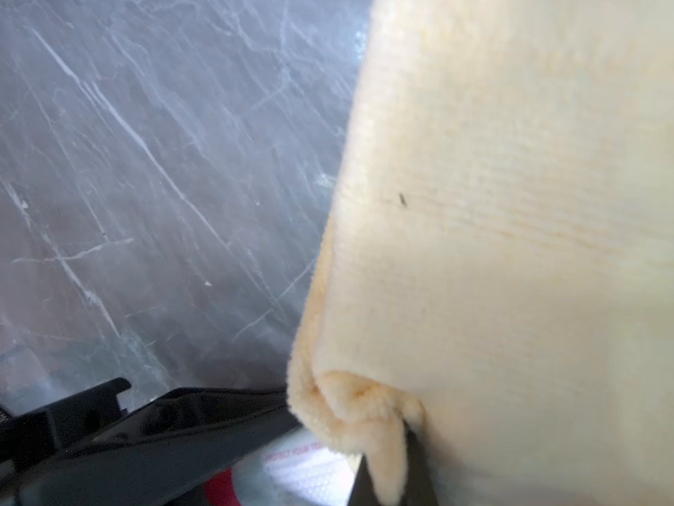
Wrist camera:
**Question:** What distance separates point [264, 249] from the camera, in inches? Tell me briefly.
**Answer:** 5 in or so.

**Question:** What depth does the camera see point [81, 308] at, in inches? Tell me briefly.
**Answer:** Approximately 9 in.

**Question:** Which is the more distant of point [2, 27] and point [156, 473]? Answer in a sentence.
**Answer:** Point [2, 27] sits farther back.

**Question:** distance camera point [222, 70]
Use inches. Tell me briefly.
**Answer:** Estimated at 5 in.

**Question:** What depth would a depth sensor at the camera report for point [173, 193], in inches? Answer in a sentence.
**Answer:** Its depth is about 6 in.

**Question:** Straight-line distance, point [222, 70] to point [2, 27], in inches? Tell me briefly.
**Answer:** Looks like 5 in.

